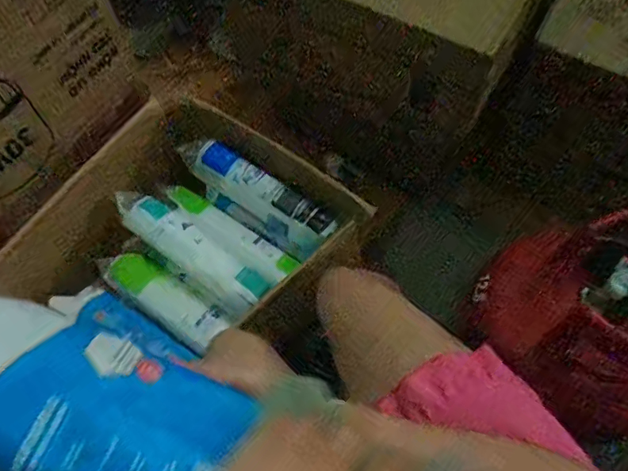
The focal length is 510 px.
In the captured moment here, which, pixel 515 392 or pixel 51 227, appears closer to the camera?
pixel 515 392

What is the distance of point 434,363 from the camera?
514mm

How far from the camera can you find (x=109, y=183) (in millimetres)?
822

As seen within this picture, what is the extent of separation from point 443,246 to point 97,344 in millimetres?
526

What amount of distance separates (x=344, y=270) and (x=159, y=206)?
13.20 inches

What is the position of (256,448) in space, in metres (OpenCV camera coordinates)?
(-0.030, 0.112, 0.267)

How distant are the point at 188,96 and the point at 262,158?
0.153 meters

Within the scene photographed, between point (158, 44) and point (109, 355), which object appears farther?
point (158, 44)

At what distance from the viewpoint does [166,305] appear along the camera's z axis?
801mm

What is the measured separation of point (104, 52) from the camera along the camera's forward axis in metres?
0.778

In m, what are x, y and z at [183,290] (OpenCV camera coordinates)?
(-0.209, 0.088, 0.815)

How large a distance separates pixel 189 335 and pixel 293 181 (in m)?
0.291

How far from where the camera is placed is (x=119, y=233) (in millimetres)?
843

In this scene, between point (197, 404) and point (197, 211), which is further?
point (197, 211)

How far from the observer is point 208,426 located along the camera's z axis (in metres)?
0.265

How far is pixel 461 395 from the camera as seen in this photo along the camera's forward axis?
0.499m

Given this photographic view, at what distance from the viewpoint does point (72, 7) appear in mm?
743

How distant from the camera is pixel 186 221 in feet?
2.641

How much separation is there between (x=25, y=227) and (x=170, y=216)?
0.686ft

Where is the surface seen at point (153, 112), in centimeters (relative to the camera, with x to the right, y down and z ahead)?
(-26.0, -19.8, 82.3)

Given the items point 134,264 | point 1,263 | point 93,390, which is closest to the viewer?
point 93,390

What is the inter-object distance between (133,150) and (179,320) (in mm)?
288

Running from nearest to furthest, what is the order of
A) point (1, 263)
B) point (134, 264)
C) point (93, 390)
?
point (93, 390) < point (1, 263) < point (134, 264)
